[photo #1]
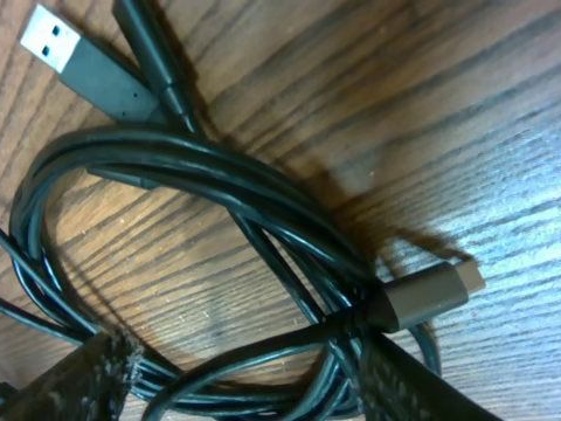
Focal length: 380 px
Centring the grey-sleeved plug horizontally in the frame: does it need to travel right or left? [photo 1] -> left
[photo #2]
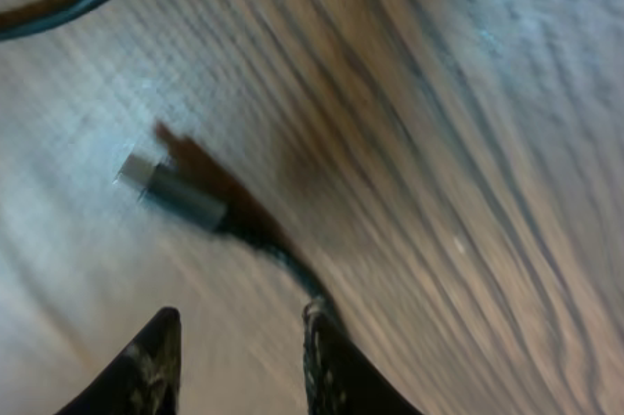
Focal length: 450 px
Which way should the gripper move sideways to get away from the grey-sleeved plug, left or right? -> right
